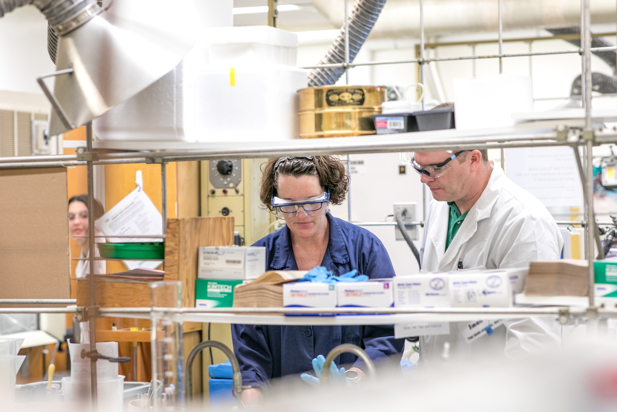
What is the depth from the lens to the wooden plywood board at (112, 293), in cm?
316.6
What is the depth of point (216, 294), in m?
3.096
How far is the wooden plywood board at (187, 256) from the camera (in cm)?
308.4
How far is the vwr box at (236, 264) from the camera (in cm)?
310.0
